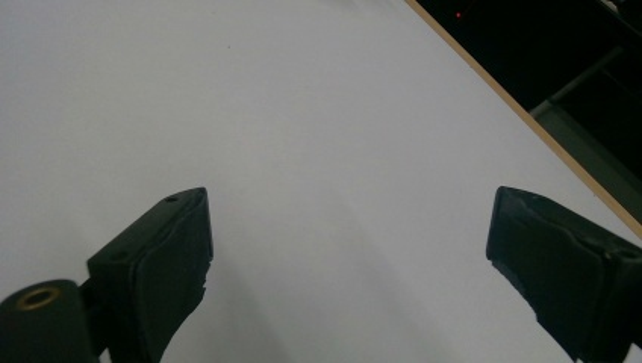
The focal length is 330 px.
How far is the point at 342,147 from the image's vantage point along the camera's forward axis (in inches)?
8.71

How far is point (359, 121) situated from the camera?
0.246 meters

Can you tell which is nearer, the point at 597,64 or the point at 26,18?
the point at 26,18

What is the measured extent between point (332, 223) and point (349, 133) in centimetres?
7.7

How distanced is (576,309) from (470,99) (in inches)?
12.83

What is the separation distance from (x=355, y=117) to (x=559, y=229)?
0.613 feet

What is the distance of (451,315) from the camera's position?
18.0cm

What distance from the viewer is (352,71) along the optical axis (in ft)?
0.926

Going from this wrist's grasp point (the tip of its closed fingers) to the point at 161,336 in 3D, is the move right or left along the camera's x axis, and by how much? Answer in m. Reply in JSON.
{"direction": "left", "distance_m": 0.040}

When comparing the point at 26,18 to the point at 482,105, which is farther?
the point at 482,105

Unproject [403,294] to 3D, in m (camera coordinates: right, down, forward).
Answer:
(0.044, 0.060, 0.175)

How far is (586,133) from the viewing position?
1.427m

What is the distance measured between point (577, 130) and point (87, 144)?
176.6cm

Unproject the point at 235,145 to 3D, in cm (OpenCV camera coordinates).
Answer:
(-4.7, -2.0, 18.4)

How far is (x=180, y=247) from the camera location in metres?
0.074

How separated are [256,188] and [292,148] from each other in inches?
1.56

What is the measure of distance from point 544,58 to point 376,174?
1548 millimetres

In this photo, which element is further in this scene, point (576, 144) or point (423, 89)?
point (576, 144)

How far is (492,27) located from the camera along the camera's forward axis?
1559 millimetres

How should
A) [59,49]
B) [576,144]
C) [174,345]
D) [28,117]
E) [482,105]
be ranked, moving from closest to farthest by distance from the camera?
1. [174,345]
2. [28,117]
3. [59,49]
4. [482,105]
5. [576,144]

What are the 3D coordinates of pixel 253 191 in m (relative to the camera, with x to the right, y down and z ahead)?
(-0.035, 0.005, 0.172)

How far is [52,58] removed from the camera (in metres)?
0.166

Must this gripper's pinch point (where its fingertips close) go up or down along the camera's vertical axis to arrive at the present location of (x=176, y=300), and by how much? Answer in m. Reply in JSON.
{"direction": "down", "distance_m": 0.020}

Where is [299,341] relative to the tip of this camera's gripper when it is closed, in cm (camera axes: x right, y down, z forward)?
(-1.8, 6.1, 2.7)

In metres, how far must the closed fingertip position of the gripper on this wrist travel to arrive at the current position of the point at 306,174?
0.084

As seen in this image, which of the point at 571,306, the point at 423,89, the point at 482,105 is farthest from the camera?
the point at 482,105

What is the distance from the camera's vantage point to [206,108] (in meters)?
0.191
